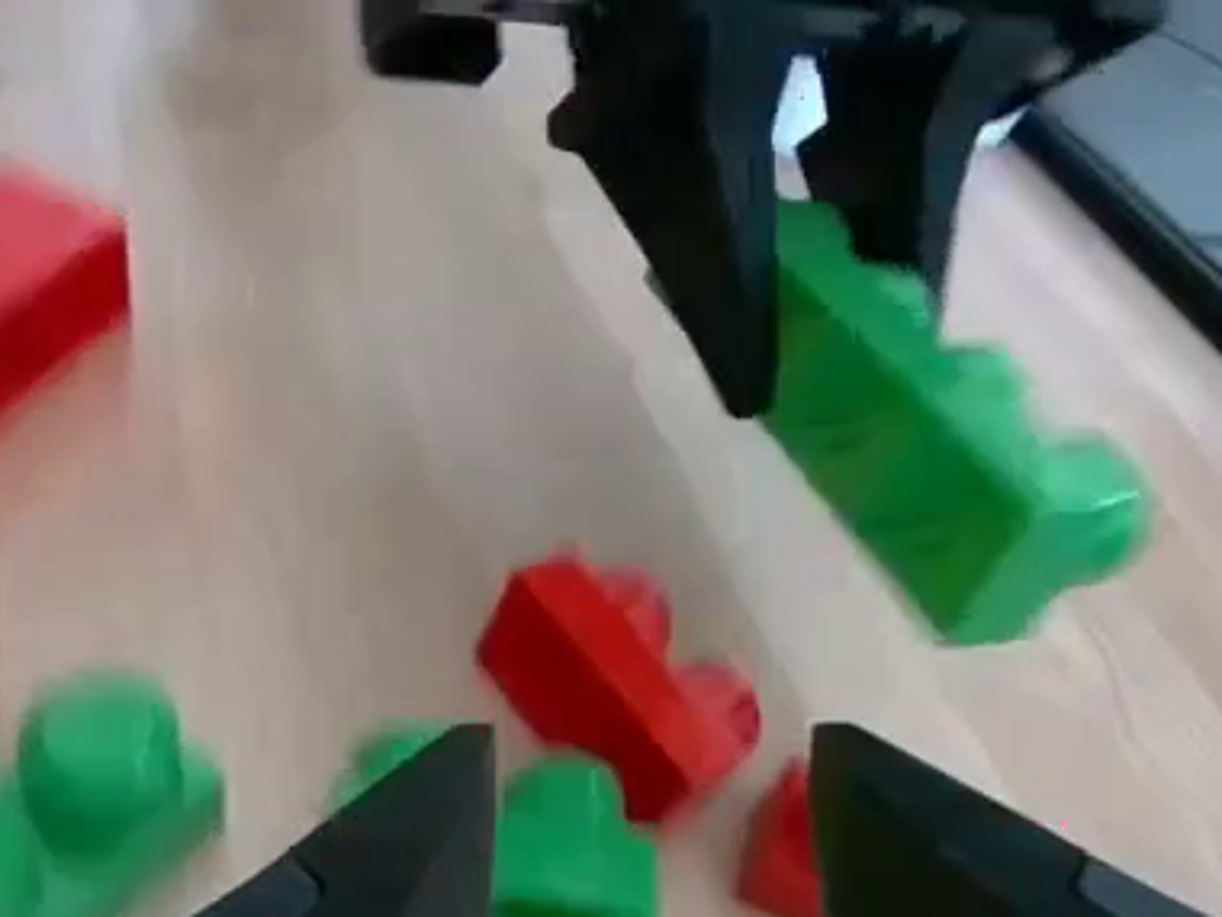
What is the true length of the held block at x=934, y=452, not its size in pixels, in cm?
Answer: approx. 7.5 cm
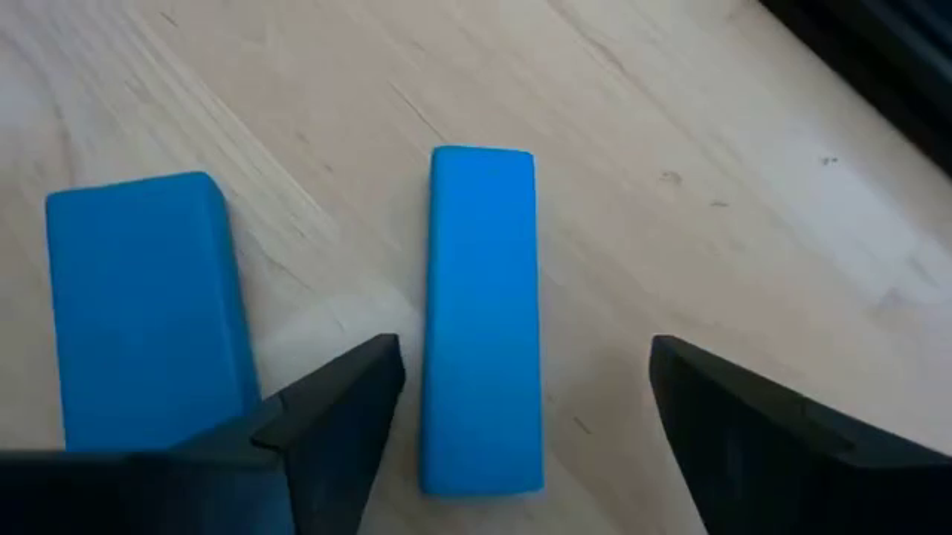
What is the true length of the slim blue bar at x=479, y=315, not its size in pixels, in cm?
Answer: approx. 7.1 cm
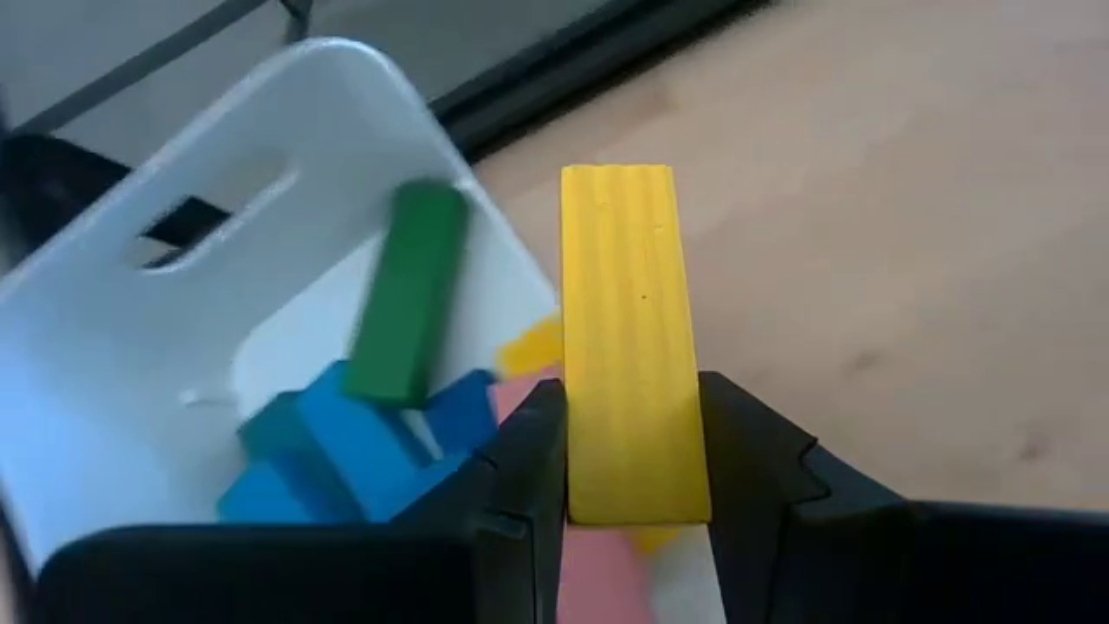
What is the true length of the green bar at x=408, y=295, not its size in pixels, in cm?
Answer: approx. 7.7 cm
